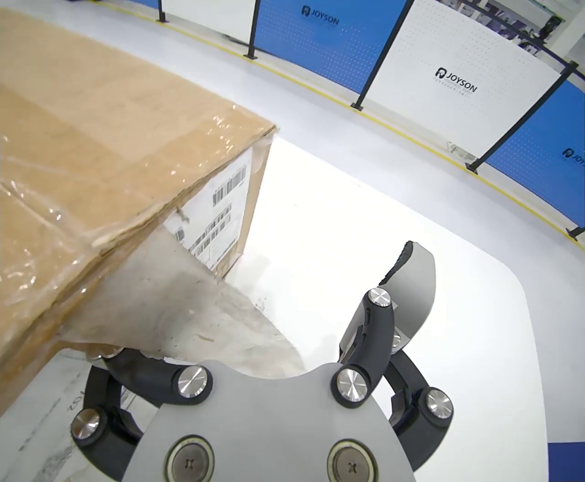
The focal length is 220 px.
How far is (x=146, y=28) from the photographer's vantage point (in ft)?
7.67

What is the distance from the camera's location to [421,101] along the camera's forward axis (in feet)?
6.82

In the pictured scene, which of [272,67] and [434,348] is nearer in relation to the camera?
[434,348]

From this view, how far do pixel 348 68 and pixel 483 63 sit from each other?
121.0cm

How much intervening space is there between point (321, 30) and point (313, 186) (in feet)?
8.79

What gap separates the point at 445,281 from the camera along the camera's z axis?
327mm

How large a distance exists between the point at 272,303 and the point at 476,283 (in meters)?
0.35

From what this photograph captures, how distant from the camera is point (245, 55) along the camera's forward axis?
2.48 m

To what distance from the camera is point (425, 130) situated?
2.24 metres

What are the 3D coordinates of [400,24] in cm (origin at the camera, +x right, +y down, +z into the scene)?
(113.1, -191.3, 176.8)

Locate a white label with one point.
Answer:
(219,214)

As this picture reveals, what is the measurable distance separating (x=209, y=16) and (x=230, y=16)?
0.950 feet

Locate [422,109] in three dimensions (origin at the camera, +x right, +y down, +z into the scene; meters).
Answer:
(1.517, -1.330, 2.119)

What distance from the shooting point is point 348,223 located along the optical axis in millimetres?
348

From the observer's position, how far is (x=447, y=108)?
2008mm

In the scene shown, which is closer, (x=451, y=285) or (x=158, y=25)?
(x=451, y=285)

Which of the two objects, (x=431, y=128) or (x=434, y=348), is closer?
(x=434, y=348)

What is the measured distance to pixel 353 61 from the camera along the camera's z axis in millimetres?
2143
